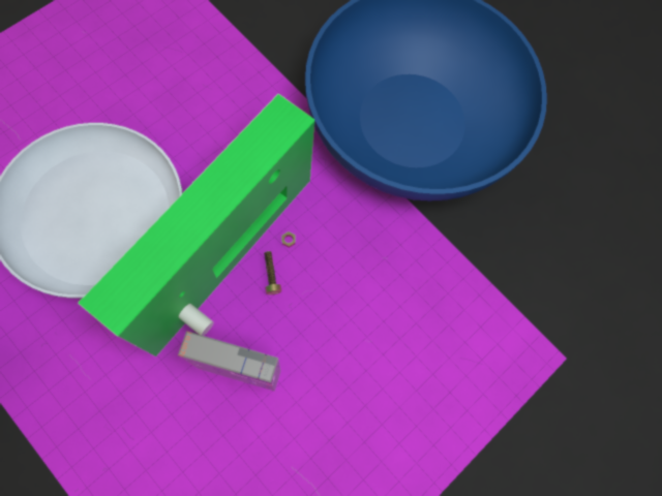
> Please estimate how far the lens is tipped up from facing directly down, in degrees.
18
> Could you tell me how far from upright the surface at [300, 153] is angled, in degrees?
0
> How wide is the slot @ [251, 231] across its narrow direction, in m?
0.022
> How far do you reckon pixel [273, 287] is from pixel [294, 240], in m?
0.040
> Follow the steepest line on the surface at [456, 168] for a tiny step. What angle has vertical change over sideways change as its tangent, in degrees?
31
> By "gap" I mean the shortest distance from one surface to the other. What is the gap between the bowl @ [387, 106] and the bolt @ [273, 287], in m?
0.078
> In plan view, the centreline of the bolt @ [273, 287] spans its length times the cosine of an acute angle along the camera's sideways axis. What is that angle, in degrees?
80
